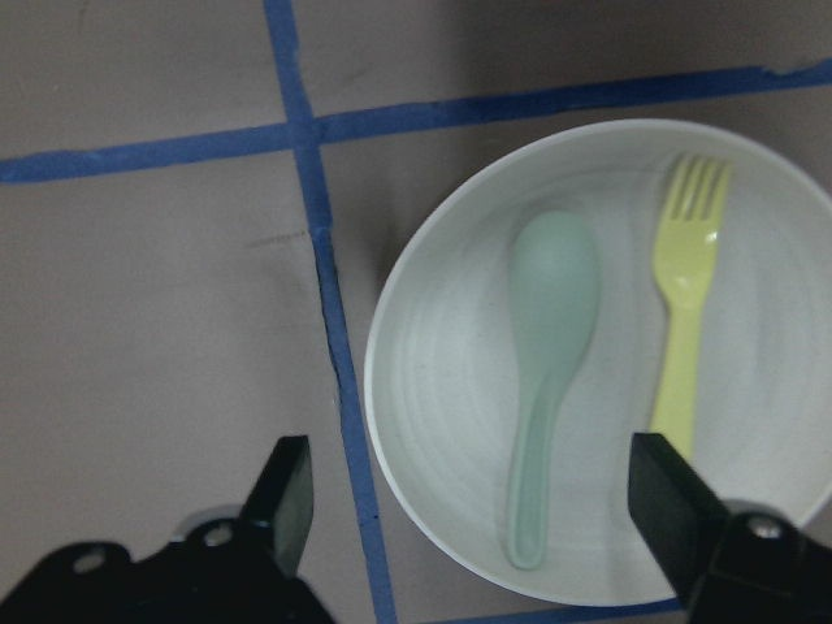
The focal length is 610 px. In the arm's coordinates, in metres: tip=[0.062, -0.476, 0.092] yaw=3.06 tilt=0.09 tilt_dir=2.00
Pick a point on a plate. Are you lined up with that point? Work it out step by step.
Plate: at (442, 390)
Where the gripper would land: (449, 341)
Error right in the image ~ -0.003 m
Error up in the image ~ -0.021 m
Image right, in the arm's axes = (cos(yaw), sin(yaw)) = (cos(3.06), sin(3.06)) = (-0.997, 0.082)
Image up, in the arm's axes = (-sin(yaw), cos(yaw)) = (-0.082, -0.997)
Move = error right * image right + error up * image up = -0.003 * (-0.997, 0.082) + (-0.021) * (-0.082, -0.997) = (0.005, 0.021) m
Target = tip + move = (0.062, -0.476) + (0.005, 0.021) = (0.067, -0.455) m
Distance to move = sqrt(0.005**2 + 0.021**2) = 0.022 m
Lined up (within 0.02 m)? 0.022 >= 0.02, so no
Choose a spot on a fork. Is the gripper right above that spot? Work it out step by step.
Fork: at (683, 324)
Where the gripper would land: (449, 341)
Error right in the image ~ 0.091 m
Error up in the image ~ 0.008 m
Image right, in the arm's axes = (cos(yaw), sin(yaw)) = (cos(3.06), sin(3.06)) = (-0.997, 0.082)
Image up, in the arm's axes = (-sin(yaw), cos(yaw)) = (-0.082, -0.997)
Move = error right * image right + error up * image up = 0.091 * (-0.997, 0.082) + 0.008 * (-0.082, -0.997) = (-0.091, -0.001) m
Target = tip + move = (0.062, -0.476) + (-0.091, -0.001) = (-0.029, -0.477) m
Distance to move = sqrt((-0.091)**2 + (-0.001)**2) = 0.091 m
Lined up (within 0.02 m)? 0.091 >= 0.02, so no
